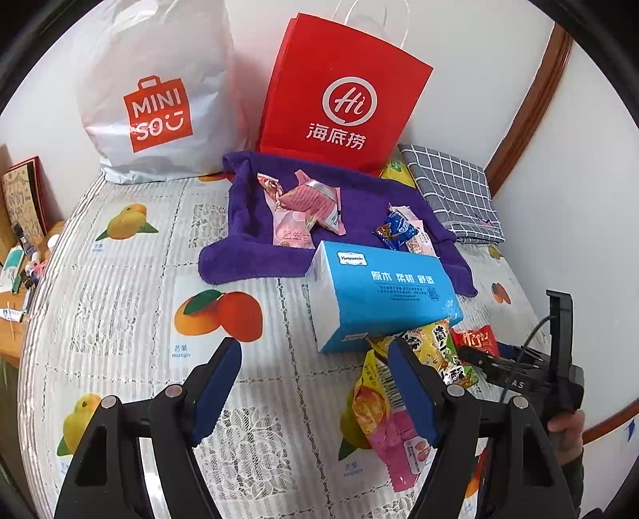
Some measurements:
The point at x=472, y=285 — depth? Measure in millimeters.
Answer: 338 millimeters
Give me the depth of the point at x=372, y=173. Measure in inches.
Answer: 16.4 inches
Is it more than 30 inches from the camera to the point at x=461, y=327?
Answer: no
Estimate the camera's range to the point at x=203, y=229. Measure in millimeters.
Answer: 261 millimeters
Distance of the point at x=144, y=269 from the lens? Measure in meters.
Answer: 0.208 meters
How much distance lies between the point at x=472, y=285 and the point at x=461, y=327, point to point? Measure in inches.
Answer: 3.3 inches
